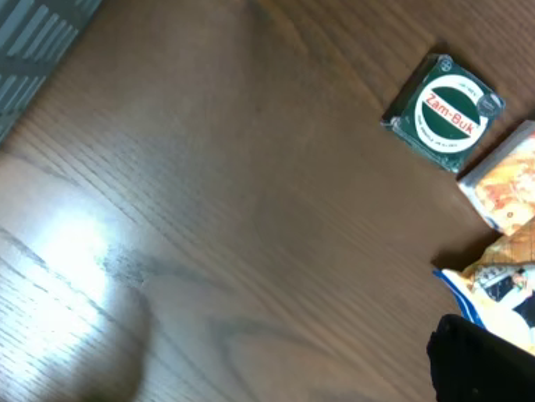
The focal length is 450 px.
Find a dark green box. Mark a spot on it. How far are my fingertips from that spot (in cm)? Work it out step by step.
Where the fingertips would meet: pixel (203, 343), depth ≈ 9.5 cm
Dark green box: pixel (445, 110), depth ≈ 32.7 cm
Ahead = object depth − fingertip depth = 32.7 − 9.5 = 23.2 cm
Right of the fingertips ≈ 17.3 cm
Down from the fingertips ≈ -8.6 cm
Distance = √(ahead² + right² + down²) = √(23.2² + 17.3² + (-8.6)²) = 30.2 cm
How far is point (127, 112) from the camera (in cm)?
34.1
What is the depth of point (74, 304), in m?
0.360
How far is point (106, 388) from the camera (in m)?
0.372
